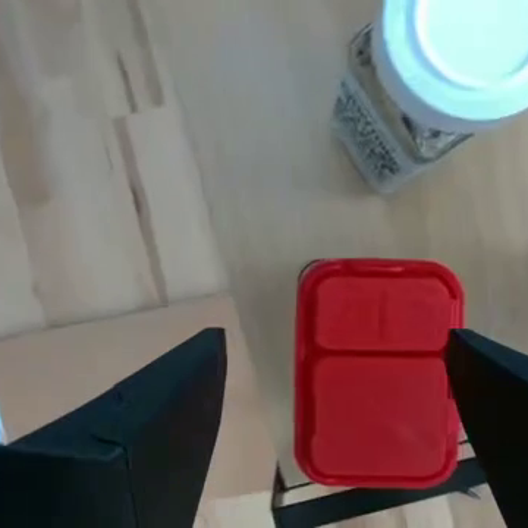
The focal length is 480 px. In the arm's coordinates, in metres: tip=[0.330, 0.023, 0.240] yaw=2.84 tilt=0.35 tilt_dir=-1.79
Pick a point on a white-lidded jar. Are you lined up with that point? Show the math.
White-lidded jar: pixel (459, 60)
Going straight down, the gripper lands at: (335, 331)
Gap right in the image ~ 0.027 m
Gap up in the image ~ 0.066 m
Image right, in the arm's axes = (cos(yaw), sin(yaw)) = (cos(2.84), sin(2.84)) = (-0.955, 0.297)
Image up, in the arm's axes = (-sin(yaw), cos(yaw)) = (-0.297, -0.955)
Move = gap right * image right + gap up * image up = 0.027 * (-0.955, 0.297) + 0.066 * (-0.297, -0.955) = (-0.045, -0.055) m
Target = tip + move = (0.330, 0.023) + (-0.045, -0.055) = (0.285, -0.032) m
Length of the move = sqrt((-0.045)**2 + (-0.055)**2) = 0.071 m
Lined up (within 0.02 m)? 0.071 >= 0.02, so no
